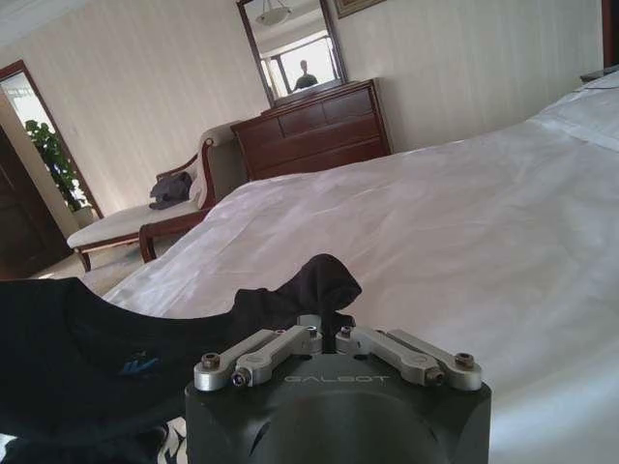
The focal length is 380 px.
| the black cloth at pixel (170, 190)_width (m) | 0.3 |
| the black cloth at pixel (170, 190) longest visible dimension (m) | 0.4 |
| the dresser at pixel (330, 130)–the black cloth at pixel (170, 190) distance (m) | 1.5 |
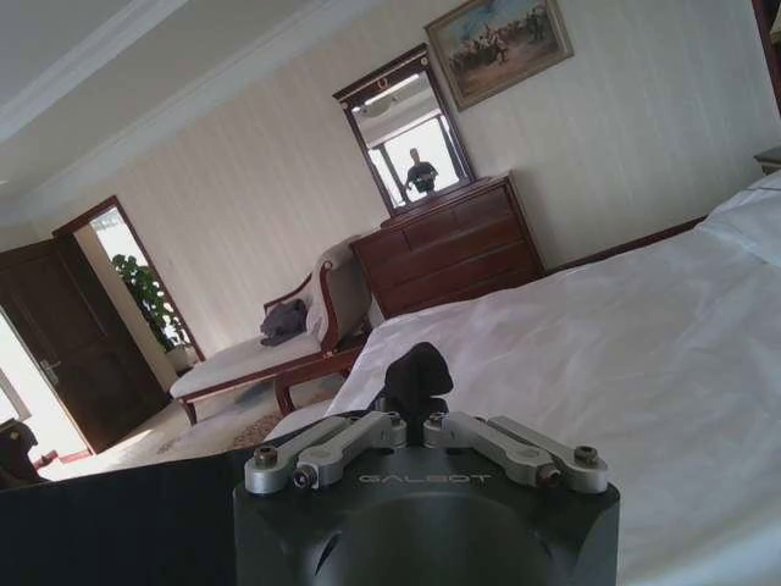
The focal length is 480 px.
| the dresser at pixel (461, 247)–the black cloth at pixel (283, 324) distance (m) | 1.5 |
